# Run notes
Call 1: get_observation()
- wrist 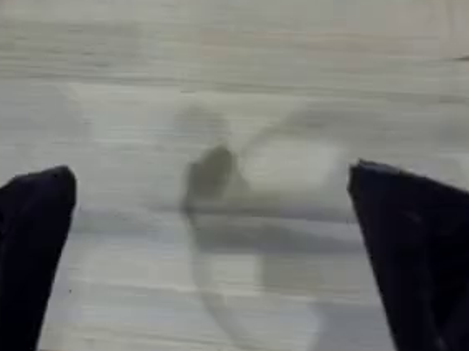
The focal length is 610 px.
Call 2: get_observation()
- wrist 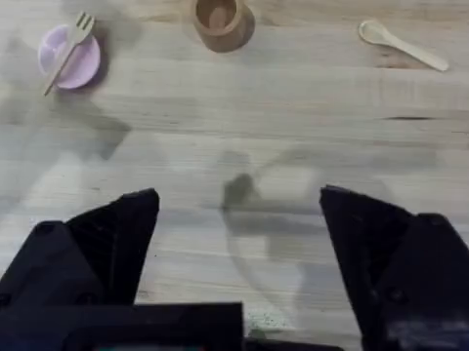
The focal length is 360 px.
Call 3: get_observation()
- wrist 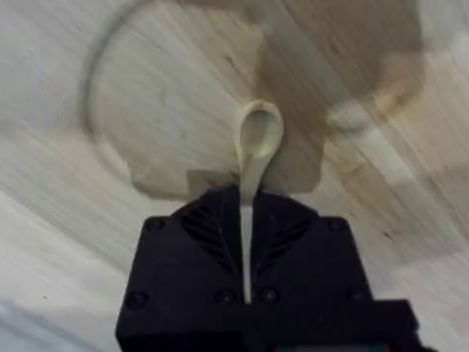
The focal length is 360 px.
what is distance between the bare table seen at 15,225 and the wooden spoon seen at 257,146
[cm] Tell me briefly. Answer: Best guess: 15.8 cm.
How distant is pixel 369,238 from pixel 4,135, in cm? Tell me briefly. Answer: 22.1 cm or so.
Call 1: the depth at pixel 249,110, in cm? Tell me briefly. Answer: Somewhere near 43.3 cm.
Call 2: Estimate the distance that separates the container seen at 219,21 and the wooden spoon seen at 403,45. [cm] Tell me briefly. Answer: Roughly 21.3 cm in a straight line.
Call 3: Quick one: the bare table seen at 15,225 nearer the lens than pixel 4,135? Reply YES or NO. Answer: NO
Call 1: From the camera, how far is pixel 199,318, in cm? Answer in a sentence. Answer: I'd estimate 44.3 cm.
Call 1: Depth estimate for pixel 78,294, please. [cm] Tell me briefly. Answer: Around 44.5 cm.
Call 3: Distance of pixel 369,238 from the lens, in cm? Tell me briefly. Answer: 22.7 cm, roughly.
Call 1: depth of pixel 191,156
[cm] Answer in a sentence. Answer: Pixel 191,156 sits about 43.6 cm away.
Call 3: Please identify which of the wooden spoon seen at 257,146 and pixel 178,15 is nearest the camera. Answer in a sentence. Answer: It looks like pixel 178,15 is nearer.
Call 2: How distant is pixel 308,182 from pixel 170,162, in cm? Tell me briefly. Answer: Close to 17.0 cm.
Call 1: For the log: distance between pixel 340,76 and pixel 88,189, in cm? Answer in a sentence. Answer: I'd say 19.9 cm.
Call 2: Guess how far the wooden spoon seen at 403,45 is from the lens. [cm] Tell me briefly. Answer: About 41.0 cm from the camera.
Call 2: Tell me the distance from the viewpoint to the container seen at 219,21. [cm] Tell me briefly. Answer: Close to 40.8 cm.
